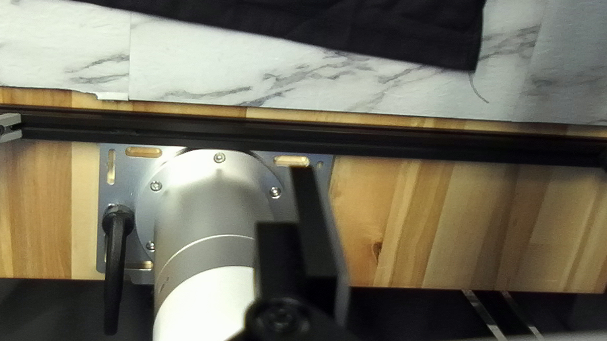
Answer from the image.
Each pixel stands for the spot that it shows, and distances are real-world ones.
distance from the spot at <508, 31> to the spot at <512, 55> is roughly 1.9 cm
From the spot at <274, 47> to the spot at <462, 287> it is 29.6 cm.
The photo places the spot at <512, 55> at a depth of 55.9 cm.
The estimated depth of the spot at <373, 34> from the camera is 52.4 cm.
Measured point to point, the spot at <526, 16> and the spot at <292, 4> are 17.9 cm apart.
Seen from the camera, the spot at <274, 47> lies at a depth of 51.7 cm.
